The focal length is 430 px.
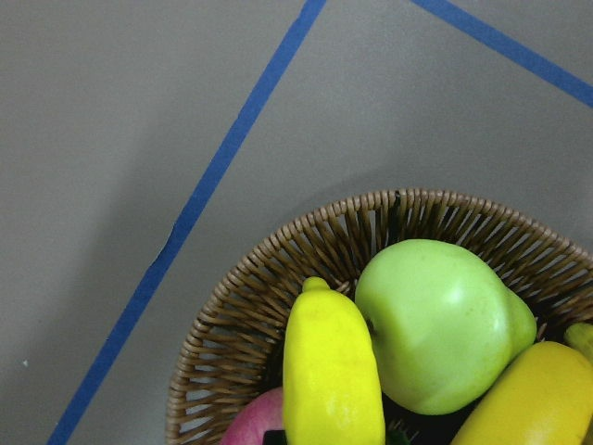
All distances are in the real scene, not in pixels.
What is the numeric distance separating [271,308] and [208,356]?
4.0 centimetres

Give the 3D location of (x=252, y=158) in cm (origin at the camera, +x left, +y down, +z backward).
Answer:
(2.5, -3.5, -24.1)

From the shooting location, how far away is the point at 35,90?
0.244 meters

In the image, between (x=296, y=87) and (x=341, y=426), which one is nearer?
(x=341, y=426)

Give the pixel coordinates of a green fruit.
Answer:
[435,324]

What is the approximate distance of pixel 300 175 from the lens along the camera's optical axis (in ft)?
0.787

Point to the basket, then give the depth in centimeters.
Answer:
(270, 279), 21.2 centimeters

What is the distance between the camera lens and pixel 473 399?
171mm

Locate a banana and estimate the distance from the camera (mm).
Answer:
(333,372), 139 mm

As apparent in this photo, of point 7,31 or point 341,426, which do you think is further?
point 7,31

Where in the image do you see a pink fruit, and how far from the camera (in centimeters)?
(255, 422), 18.1 centimeters

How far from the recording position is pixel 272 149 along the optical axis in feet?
0.788

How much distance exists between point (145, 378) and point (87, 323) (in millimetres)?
46

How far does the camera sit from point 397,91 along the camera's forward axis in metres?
0.237

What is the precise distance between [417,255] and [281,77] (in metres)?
0.127

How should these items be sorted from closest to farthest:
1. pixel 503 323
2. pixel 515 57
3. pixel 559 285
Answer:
pixel 503 323, pixel 559 285, pixel 515 57

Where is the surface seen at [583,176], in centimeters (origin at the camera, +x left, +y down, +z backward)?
(-15.8, -2.4, -23.5)

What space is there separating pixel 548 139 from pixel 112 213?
24.7 cm

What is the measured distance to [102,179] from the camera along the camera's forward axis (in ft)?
0.800

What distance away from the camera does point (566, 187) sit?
235mm

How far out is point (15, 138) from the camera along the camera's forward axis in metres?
0.245
